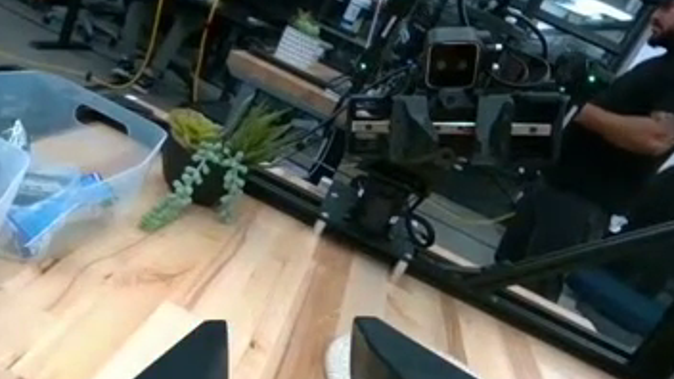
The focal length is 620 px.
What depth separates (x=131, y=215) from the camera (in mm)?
546

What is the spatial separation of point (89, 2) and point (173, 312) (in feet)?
12.92

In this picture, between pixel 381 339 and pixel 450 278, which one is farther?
pixel 450 278

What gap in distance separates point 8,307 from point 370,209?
0.47 m

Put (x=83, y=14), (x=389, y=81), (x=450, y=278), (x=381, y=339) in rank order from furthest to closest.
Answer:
(x=83, y=14) > (x=450, y=278) > (x=389, y=81) > (x=381, y=339)

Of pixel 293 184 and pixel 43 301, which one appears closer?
pixel 43 301

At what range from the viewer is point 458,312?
2.342 ft

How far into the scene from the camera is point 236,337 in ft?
1.47

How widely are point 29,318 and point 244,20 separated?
342.9 centimetres

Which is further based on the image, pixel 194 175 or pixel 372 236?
pixel 372 236

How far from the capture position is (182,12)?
3706 mm

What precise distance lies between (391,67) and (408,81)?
0.04 meters

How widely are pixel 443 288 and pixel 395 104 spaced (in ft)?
0.90

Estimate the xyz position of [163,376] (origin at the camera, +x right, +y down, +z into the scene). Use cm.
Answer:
(-2.2, 2.4, 7.7)

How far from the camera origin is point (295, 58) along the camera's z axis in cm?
197.0

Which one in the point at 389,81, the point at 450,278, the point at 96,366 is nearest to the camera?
the point at 96,366

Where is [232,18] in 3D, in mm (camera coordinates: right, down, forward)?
(-609, -982, 3604)

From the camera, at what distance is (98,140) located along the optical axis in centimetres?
68.4

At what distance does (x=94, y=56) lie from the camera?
3966 millimetres

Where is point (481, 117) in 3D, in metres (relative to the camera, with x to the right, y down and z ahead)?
(0.123, -0.061, 0.573)

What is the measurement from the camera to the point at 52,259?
0.42 meters

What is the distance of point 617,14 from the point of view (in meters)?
3.86

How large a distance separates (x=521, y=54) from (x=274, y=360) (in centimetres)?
36.9
